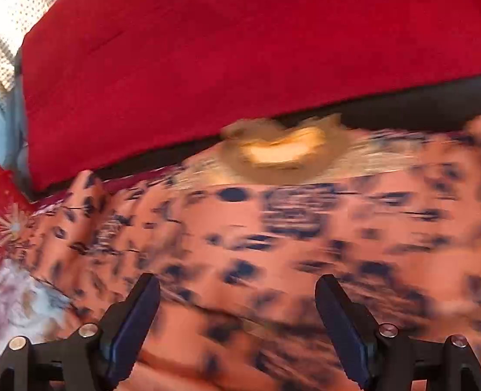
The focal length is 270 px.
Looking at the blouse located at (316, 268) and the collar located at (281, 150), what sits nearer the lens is the blouse.
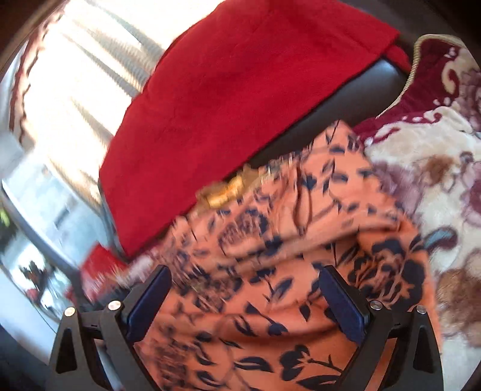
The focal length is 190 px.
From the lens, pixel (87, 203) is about 1.036 m away.
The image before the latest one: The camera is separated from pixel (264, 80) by 0.311 m.
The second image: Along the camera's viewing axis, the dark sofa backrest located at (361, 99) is 0.237 m out.
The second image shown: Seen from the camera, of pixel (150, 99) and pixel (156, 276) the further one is pixel (150, 99).
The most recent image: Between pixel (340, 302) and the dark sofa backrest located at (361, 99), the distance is 0.339 m.
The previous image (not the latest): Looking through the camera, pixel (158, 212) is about 0.258 m away.
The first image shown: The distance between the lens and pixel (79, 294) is 0.217 m.
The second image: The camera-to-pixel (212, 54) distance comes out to 0.325 m.
